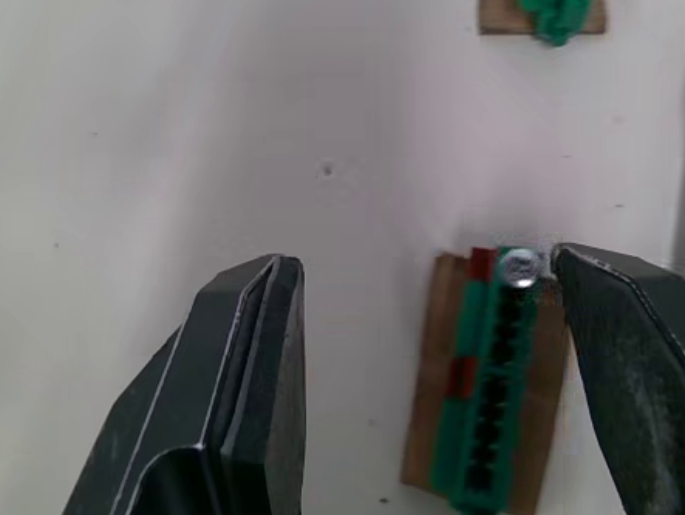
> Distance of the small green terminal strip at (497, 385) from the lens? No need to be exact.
10 centimeters
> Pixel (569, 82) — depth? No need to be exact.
12 centimeters
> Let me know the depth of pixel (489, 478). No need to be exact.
10 centimeters
